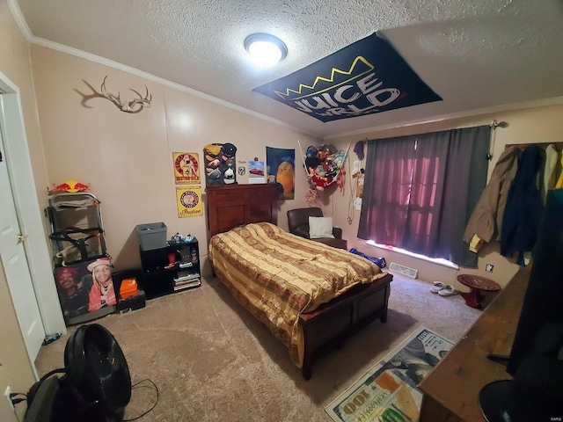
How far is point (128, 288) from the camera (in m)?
2.420
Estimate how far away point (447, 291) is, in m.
2.666
